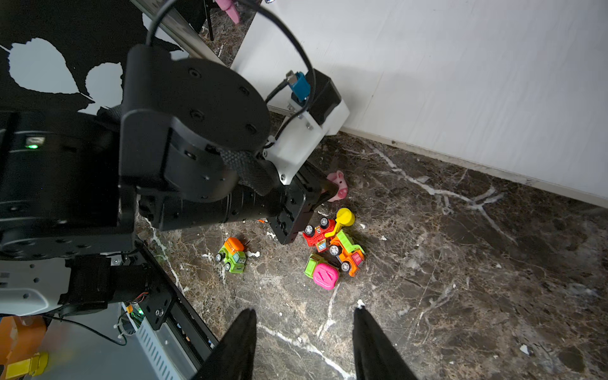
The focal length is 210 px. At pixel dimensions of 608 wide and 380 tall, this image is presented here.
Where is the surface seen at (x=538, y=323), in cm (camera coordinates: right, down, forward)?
(21.9, 11.0, 19.5)

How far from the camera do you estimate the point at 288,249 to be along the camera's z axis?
32.2 centimetres

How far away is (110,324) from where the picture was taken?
1.518ft

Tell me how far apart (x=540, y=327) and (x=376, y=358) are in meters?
0.244

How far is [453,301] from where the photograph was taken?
225 millimetres

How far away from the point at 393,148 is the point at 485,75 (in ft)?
0.362

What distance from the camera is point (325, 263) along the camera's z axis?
26.8cm

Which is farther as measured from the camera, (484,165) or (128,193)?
(484,165)

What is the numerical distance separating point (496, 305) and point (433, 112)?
188mm

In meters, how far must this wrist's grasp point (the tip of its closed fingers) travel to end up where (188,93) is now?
0.116

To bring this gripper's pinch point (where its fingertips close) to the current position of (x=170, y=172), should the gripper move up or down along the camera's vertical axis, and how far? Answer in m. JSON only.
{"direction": "up", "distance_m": 0.063}

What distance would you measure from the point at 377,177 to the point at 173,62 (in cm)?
24.9

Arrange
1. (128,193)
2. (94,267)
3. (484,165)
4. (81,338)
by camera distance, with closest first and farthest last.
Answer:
(128,193) < (484,165) < (94,267) < (81,338)

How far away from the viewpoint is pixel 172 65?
0.113 m

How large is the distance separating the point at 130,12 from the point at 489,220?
2.612 ft

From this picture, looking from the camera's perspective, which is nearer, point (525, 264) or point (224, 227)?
point (525, 264)

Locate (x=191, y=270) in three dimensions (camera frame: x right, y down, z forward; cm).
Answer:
(-20.5, 13.2, 40.1)

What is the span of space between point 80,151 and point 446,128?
0.940 feet

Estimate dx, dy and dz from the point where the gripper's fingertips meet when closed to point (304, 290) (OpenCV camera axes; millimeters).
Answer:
(5, 73, 202)

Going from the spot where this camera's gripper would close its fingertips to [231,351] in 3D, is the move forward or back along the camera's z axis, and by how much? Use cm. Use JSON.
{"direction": "back", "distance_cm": 2.8}

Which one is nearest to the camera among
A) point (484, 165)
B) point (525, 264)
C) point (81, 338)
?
point (484, 165)

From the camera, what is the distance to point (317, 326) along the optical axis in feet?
0.916

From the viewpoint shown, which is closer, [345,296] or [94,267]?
[345,296]

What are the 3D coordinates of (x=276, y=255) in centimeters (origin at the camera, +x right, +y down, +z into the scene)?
(-3.7, 8.6, 32.9)

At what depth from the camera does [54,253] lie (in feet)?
0.427

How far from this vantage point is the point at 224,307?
13.78 inches

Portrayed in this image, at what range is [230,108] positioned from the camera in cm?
12.1
